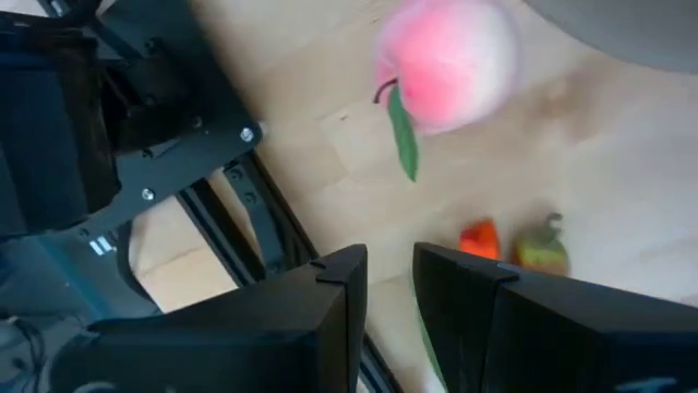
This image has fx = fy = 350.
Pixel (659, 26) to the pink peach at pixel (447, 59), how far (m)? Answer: 0.112
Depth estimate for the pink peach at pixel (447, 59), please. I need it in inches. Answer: 8.5
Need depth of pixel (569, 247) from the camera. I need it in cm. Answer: 24.9
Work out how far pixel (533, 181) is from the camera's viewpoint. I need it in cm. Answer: 24.1
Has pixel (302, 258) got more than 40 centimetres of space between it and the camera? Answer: No.
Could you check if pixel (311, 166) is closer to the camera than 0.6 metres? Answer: Yes.
